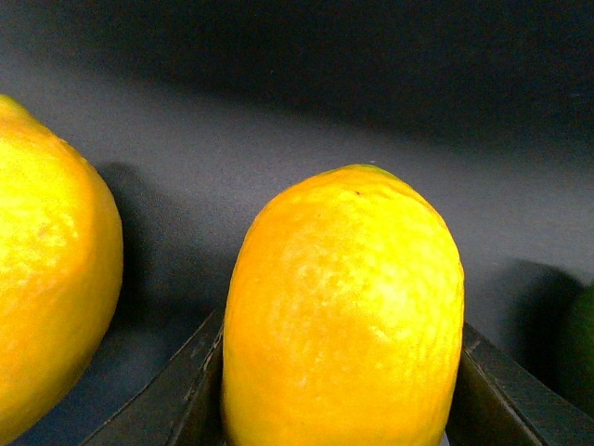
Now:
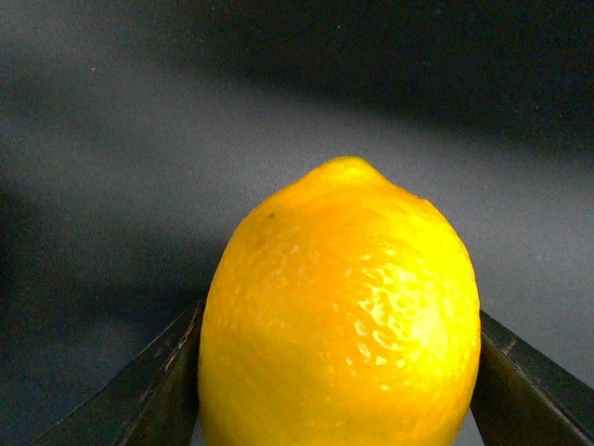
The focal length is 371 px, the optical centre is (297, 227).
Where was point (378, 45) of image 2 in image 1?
[108, 20]
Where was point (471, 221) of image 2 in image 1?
[203, 189]
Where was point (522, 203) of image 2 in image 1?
[255, 170]
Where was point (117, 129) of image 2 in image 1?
out of view
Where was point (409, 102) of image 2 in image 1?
[140, 75]
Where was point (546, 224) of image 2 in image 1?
[280, 189]
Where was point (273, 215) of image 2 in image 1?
moved
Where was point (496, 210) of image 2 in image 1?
[229, 177]
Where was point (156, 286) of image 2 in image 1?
out of view
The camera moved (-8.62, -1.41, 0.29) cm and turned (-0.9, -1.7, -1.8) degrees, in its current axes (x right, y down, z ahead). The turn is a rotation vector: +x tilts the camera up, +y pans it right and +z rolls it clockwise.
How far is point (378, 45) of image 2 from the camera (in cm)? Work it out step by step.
Same point in image 1: (108, 20)
Lens distortion: small
Without the rotation = (108, 20) rotated by (0.9, 1.7, 1.8) degrees = (127, 10)
Shift in x = 127 - 378 = -251 px
Pixels from centre = 127 - 297 = -170 px
Depth = (focal length * move right - pixels from centre * move ahead) / shift = (371 * (-8.62) - (-170) * 0.29) / (-251) = (-3198.02 - (-49.3)) / (-251) = -3148.72 / (-251) = 12.5 cm
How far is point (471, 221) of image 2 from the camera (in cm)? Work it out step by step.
Same point in image 1: (203, 189)
Lens distortion: small
Without the rotation = (203, 189) rotated by (0.9, 1.7, 1.8) degrees = (216, 181)
Shift in x = 216 - 471 = -255 px
Pixels from centre = 216 - 297 = -81 px
Depth = (focal length * move right - pixels from centre * move ahead) / shift = (371 * (-8.62) - (-81) * 0.29) / (-255) = (-3198.02 - (-23.49)) / (-255) = -3174.53 / (-255) = 12.4 cm
